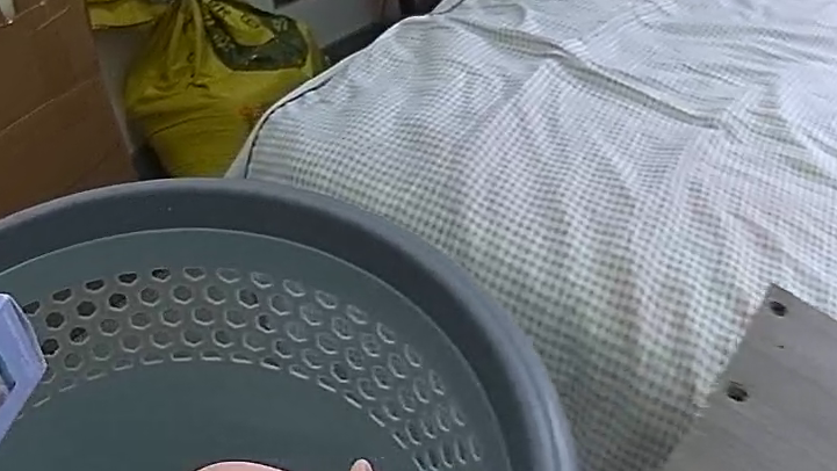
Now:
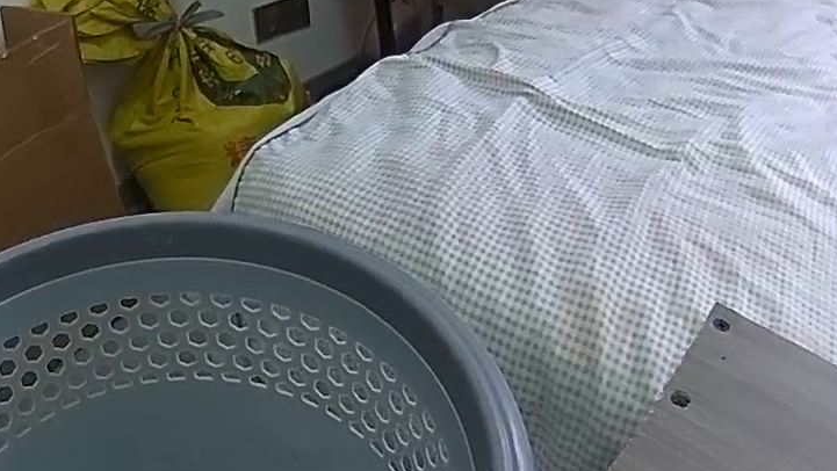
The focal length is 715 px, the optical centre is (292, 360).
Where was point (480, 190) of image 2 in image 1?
[507, 156]
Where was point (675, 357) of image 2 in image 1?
[719, 340]
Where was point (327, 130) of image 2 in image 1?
[346, 93]
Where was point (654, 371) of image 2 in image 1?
[695, 354]
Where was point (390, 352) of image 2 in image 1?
[416, 334]
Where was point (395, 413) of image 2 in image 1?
[420, 402]
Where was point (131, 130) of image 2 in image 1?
[145, 97]
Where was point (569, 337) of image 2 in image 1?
[605, 314]
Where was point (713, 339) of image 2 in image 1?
[769, 324]
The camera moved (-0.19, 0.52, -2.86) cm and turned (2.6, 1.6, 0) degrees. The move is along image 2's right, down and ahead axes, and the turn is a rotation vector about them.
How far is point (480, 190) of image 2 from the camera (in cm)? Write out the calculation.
Match in image 1: (507, 156)
Lens distortion: too large to triangulate
Depth ≈ 48.3 cm
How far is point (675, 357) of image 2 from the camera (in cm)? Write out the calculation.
Match in image 1: (719, 340)
Lens distortion: too large to triangulate
Depth ≈ 36.5 cm
